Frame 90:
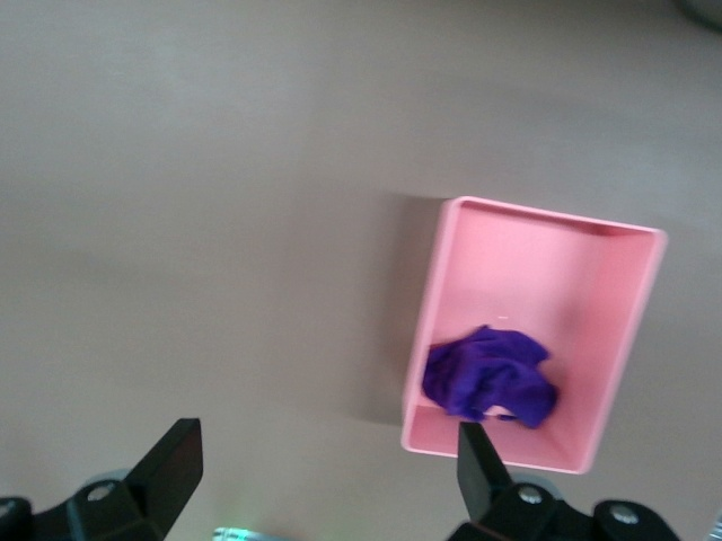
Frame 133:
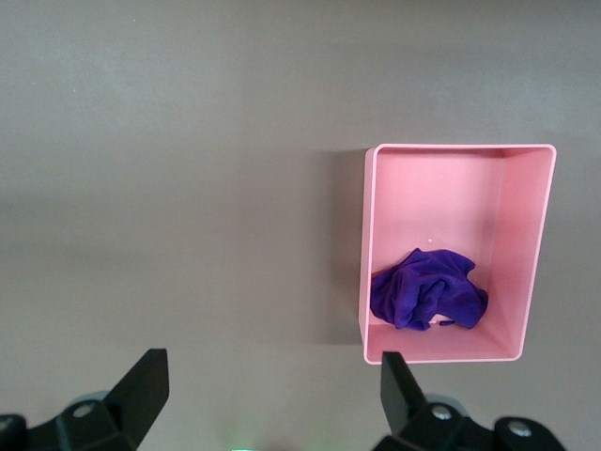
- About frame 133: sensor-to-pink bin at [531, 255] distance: 53cm
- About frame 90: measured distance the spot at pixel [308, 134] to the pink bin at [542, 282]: 37cm
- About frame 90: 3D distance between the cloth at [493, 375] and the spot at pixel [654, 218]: 30cm
